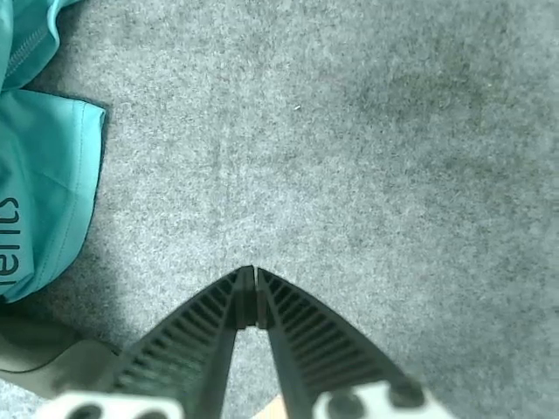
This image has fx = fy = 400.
Farther one, point <151, 381> or point <303, 242>?
Point <303, 242>
Q: distance between point <303, 242> and point <316, 85> (centimetres)?
7.9 cm
Roughly how far is point <396, 78> from point <19, 196> in the actual scene (centimetres)?
19.0 cm
i need the depth for point <291, 120>
(Unit: centimetres)
19.5 cm
what depth is point <396, 78> at
(Unit: centimetres)
19.2 cm
Is distance camera to point <19, 196> smaller than 38 cm?
Yes
How far does point <14, 133> sit from point <291, 120> (centimetres)?
13.5 cm
